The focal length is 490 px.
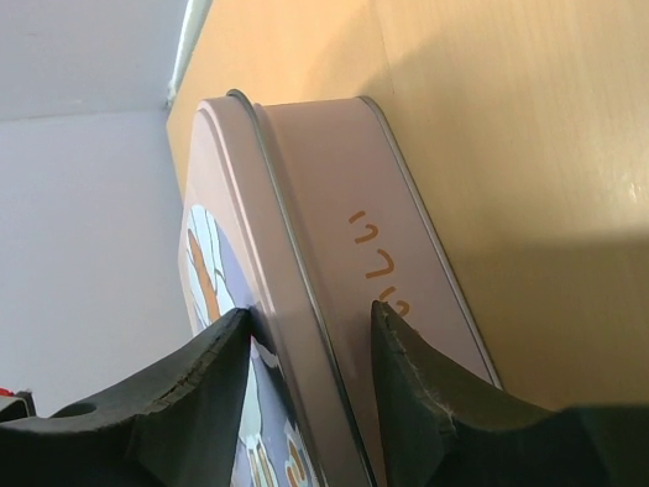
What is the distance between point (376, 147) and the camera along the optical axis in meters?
0.165

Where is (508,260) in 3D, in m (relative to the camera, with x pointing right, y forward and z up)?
(0.051, 0.136, -0.005)

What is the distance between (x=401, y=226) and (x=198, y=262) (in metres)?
0.090

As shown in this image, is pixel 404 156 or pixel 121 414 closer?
pixel 121 414

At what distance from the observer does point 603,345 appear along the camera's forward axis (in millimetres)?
112

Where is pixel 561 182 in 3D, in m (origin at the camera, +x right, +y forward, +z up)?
(0.056, 0.114, 0.014)

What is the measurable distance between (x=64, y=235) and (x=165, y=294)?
14.4 centimetres

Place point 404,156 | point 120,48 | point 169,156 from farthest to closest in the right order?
1. point 169,156
2. point 120,48
3. point 404,156

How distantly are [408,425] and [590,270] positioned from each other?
71 millimetres

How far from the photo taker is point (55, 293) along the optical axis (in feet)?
1.993

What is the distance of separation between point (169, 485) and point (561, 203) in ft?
0.333

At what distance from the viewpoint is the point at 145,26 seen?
0.446 metres

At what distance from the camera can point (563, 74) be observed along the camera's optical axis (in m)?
0.109

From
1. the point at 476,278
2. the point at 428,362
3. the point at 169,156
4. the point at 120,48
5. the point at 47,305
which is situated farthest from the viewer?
the point at 169,156

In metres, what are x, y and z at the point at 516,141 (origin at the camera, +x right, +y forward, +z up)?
(0.049, 0.125, 0.026)

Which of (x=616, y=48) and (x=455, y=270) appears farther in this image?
(x=455, y=270)

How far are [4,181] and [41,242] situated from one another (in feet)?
0.277

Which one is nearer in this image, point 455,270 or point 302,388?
point 302,388

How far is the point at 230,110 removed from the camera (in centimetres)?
14.0

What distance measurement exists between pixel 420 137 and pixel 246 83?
0.190 metres

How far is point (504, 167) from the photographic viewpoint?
0.427 ft

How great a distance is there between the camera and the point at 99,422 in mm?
64

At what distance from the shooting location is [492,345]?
0.487 feet
